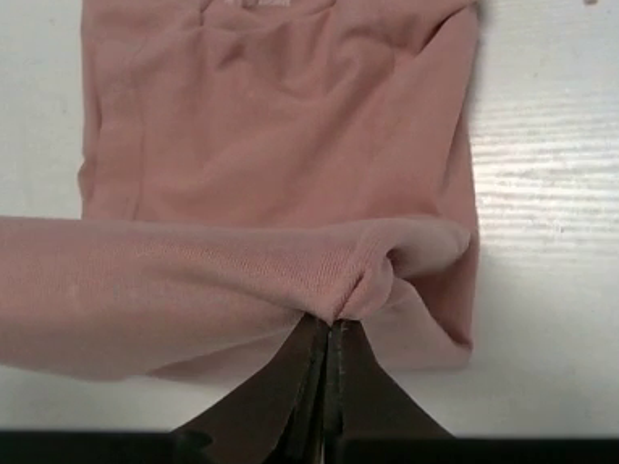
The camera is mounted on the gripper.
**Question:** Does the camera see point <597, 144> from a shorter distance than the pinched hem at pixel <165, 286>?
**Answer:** no

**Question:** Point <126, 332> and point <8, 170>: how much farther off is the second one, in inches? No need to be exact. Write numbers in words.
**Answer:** ten inches

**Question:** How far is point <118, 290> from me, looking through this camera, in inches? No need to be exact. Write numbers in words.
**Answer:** six inches

